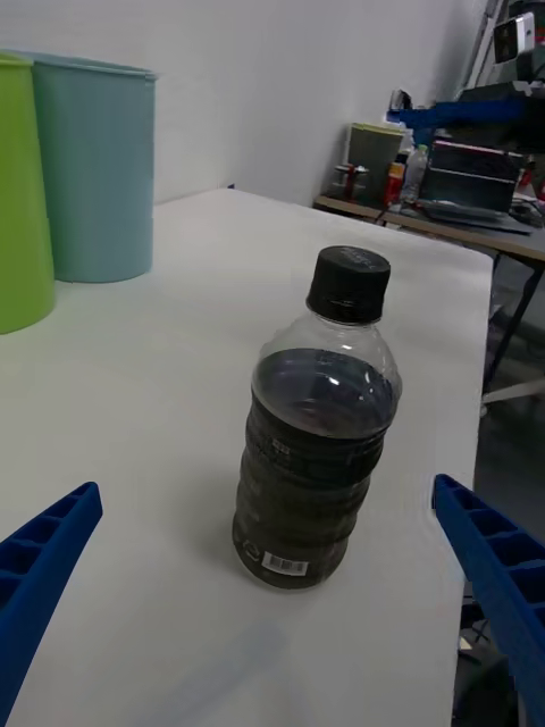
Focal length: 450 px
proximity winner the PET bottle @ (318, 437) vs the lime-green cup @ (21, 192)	The PET bottle.
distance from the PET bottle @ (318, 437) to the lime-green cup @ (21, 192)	35.8cm.
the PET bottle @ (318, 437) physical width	6.3cm.
